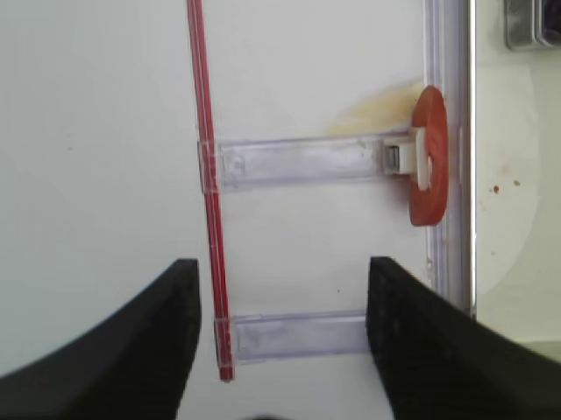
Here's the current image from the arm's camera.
- How far does the TCP still need to travel forward to reach the level of the red strip at pixel (216, 284)?
a) 65cm
b) 34cm
c) 18cm
d) 124cm
- c
- Should the end effector go left or right so it's aligned with the red strip at pixel (216, 284)?
a) left
b) right
- a
